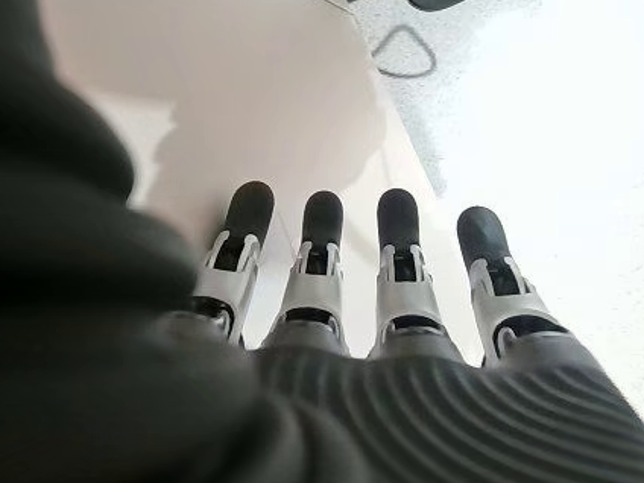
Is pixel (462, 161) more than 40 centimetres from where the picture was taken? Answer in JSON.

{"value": true}

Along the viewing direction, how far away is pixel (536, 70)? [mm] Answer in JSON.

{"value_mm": 485}

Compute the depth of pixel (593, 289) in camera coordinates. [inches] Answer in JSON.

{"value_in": 21.5}

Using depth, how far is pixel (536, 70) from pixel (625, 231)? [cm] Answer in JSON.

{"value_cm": 21.0}

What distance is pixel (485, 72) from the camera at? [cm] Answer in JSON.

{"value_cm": 49.8}

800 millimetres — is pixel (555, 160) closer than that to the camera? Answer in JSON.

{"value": true}

